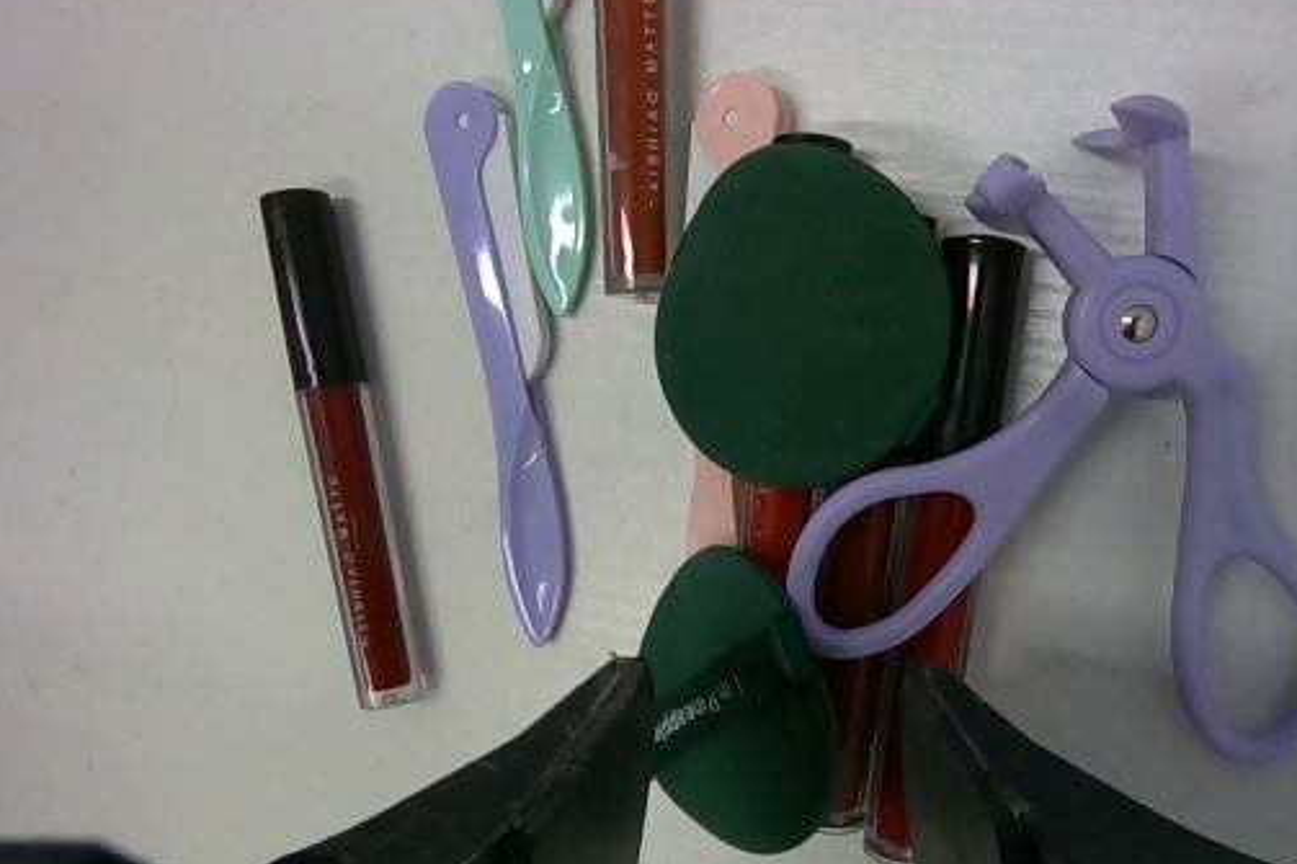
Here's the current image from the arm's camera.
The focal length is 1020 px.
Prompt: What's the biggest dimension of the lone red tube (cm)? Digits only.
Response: 10.2

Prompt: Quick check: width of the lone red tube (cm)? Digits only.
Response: 1.3

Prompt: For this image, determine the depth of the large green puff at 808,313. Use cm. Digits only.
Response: 15.3

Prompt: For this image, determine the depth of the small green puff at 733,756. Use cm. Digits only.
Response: 16.4

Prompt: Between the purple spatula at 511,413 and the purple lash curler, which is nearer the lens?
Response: purple lash curler

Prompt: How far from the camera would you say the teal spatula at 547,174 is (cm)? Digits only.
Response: 18.2

